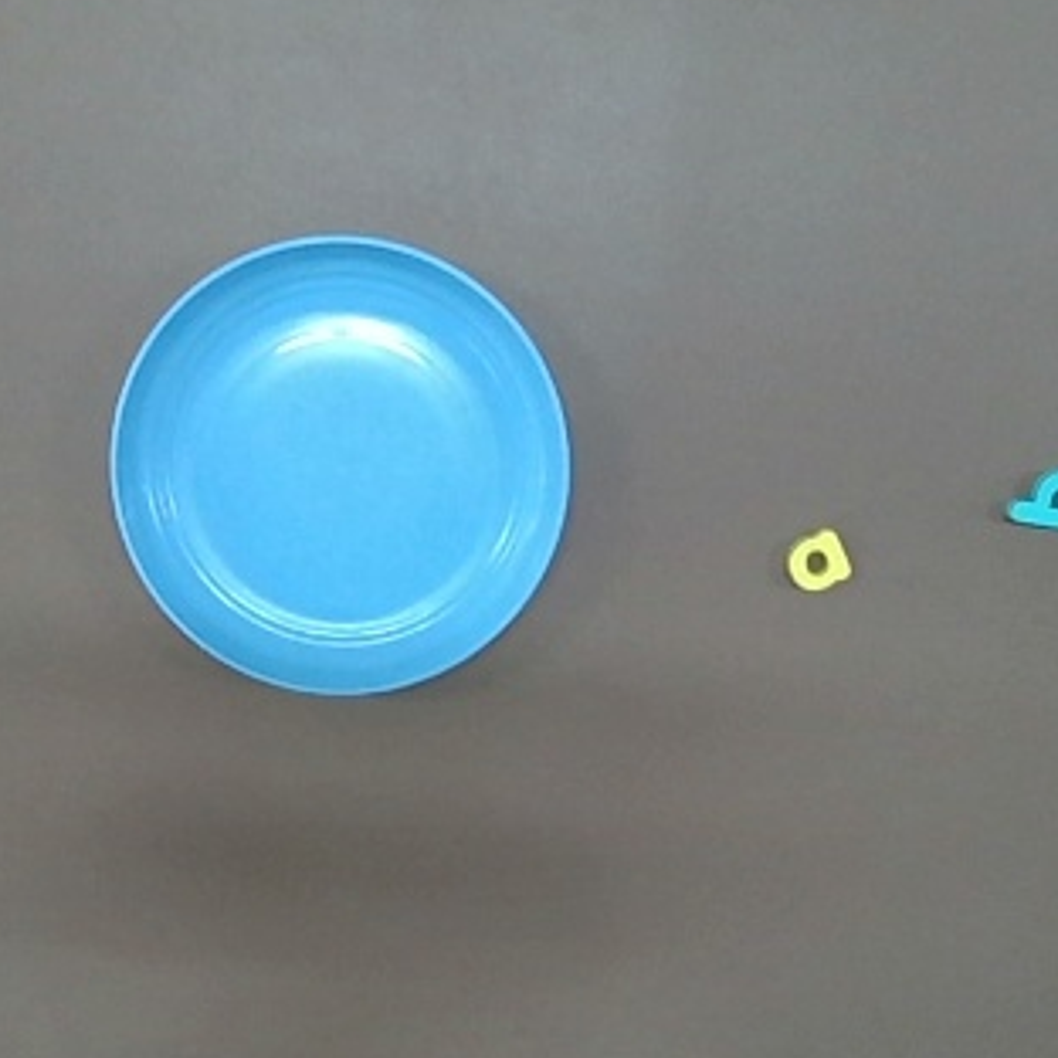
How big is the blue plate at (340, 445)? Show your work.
Physical size ≈ 19.6 cm
Edges: (340, 239), (340, 693)
Size in pixels = 693 − 239 = 454 px
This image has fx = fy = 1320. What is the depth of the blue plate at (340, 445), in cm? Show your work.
Distance = focal length × physical size / size in pixels = 1320 × 19.6 / 454 = 57.0 cm
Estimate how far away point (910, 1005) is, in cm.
63.6
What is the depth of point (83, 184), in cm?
56.9
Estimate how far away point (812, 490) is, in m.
0.59
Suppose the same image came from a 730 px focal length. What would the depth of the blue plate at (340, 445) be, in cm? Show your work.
Distance = focal length × physical size / size in pixels = 730 × 19.6 / 454 = 31.5 cm
